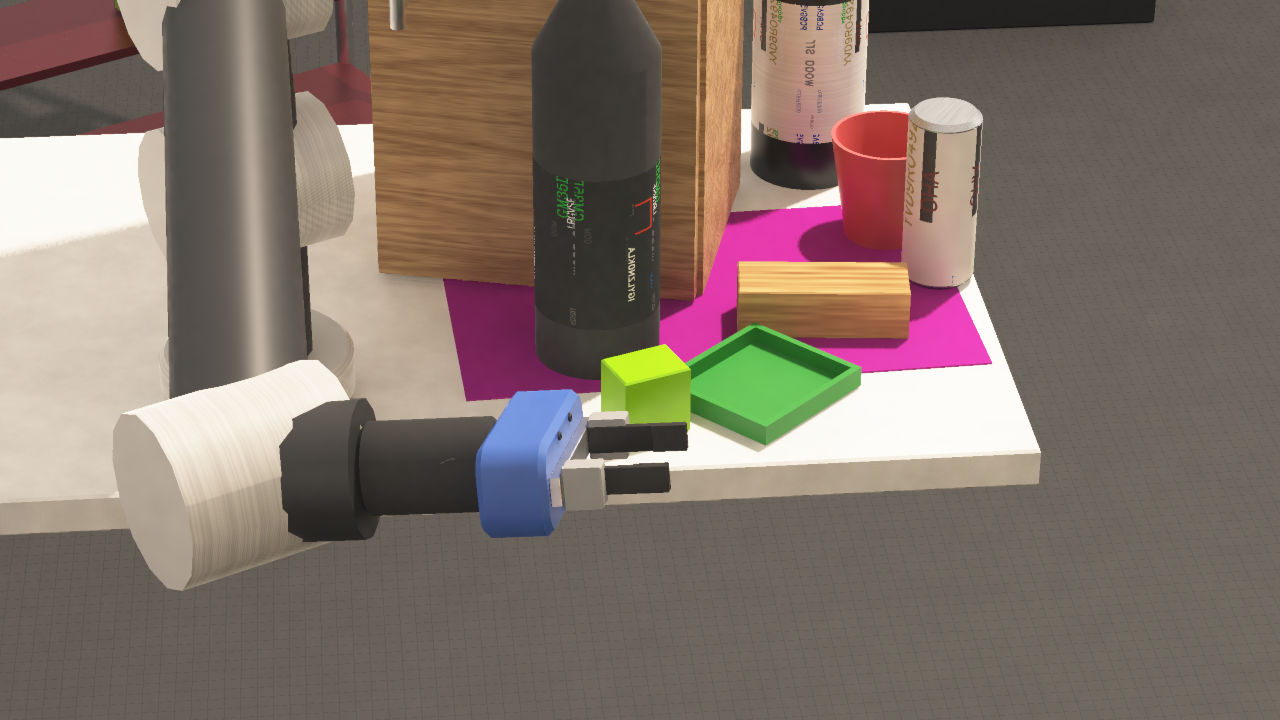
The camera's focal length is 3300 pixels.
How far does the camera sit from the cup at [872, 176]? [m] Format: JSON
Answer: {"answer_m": 2.4}
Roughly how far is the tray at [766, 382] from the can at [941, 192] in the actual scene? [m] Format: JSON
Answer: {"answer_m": 0.2}
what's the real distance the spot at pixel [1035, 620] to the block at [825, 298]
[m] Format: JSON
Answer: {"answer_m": 0.9}
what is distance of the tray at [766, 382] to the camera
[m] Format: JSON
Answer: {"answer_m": 2.3}
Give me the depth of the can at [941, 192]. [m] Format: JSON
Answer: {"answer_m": 2.4}
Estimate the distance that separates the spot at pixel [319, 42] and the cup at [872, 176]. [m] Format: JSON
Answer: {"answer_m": 2.0}
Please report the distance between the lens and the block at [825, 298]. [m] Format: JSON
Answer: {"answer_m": 2.3}
